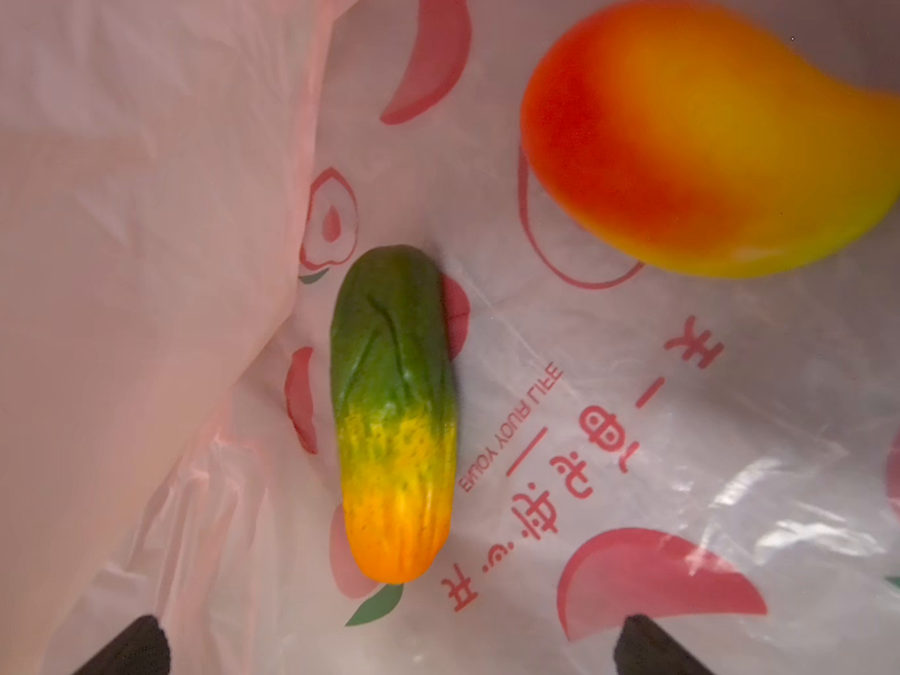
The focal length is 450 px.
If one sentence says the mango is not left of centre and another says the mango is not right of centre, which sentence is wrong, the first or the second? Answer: the second
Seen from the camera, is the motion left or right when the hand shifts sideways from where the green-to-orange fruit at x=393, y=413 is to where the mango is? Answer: right
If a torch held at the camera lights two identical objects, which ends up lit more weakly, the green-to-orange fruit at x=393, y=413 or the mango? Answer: the green-to-orange fruit
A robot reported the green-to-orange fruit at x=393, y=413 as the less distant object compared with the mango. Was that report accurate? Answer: no
